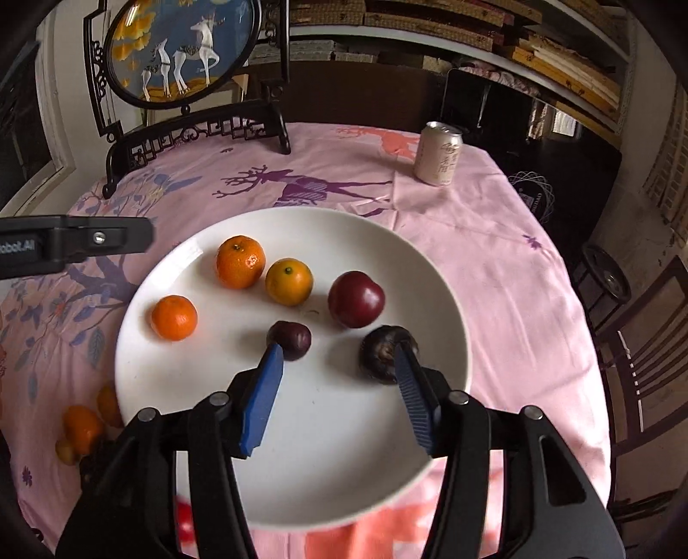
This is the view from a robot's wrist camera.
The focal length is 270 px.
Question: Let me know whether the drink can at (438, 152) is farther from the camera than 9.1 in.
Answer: yes

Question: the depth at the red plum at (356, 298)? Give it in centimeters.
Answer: Roughly 17.2 cm.

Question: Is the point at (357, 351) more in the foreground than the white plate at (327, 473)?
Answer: no

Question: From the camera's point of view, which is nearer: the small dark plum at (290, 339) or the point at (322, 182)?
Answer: It looks like the small dark plum at (290, 339) is nearer.

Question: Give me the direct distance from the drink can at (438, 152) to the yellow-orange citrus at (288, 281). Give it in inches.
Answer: ~11.4 in

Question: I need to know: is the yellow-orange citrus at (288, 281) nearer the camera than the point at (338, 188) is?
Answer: yes

